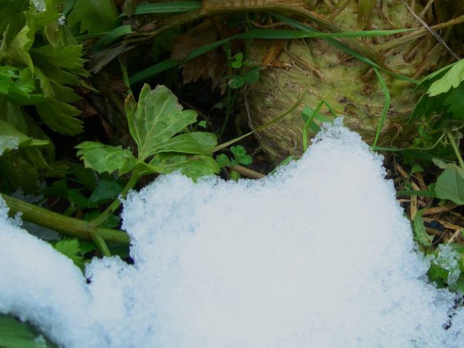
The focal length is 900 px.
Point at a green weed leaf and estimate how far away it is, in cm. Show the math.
Position in the image: (165, 125)
Endpoints: (126, 103), (210, 154)
Apparent span = √((210 − 126)² + (154 − 103)²) = 98 px
Actual span ≈ 5.9 cm
Depth = focal length × actual span / apparent span = 900 × 5.9 / 98 = 54.2 cm
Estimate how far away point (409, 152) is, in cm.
57.6
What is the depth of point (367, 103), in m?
0.570
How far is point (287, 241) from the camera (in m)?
0.515
